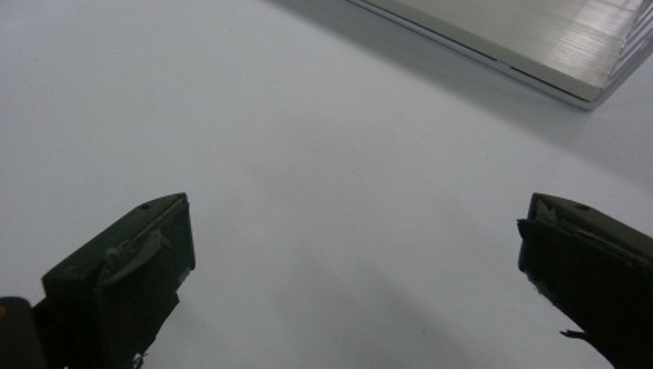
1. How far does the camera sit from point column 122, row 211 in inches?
5.8 inches, roughly.
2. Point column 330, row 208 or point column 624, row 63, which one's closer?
Point column 330, row 208 is closer to the camera.
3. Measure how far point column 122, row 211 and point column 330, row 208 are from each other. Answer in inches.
Around 3.6 inches.
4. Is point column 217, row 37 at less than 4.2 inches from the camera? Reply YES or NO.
NO
